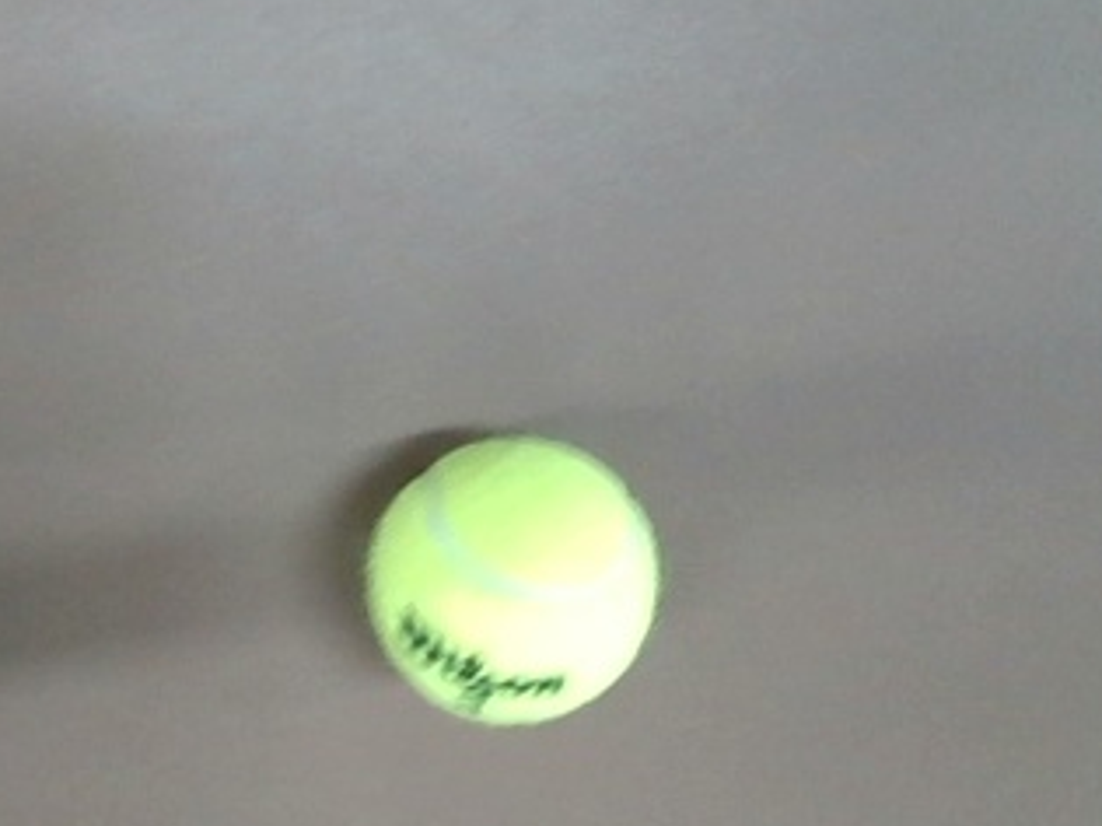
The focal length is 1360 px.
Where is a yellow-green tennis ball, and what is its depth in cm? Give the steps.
Pixel: (516, 558)
Opposite edges: (369, 581), (655, 581)
Span in the image = 655 - 369 = 286 px
Real span: about 6.7 cm
Depth = focal length * real span / span in the image = 1360 * 6.7 / 286 = 31.9 cm
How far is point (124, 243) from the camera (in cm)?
32.5
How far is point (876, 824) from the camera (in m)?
0.406
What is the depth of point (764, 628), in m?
0.383
